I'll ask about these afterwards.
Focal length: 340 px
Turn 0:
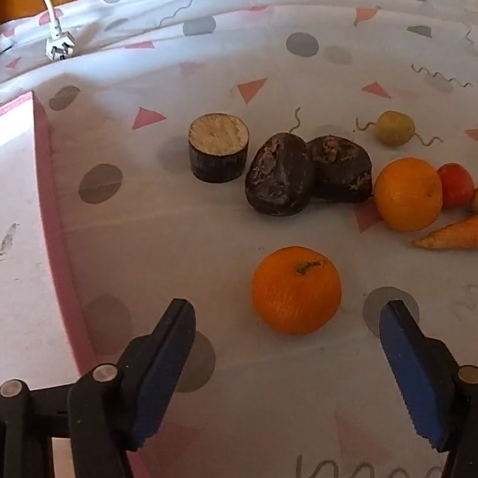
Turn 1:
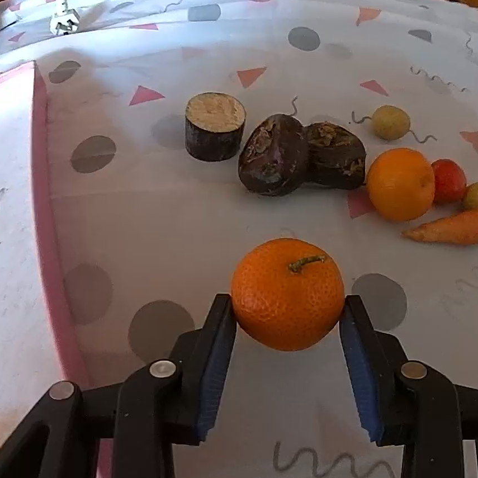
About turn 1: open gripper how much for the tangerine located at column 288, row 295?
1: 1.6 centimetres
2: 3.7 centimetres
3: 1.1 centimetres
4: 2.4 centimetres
2: 3.7 centimetres
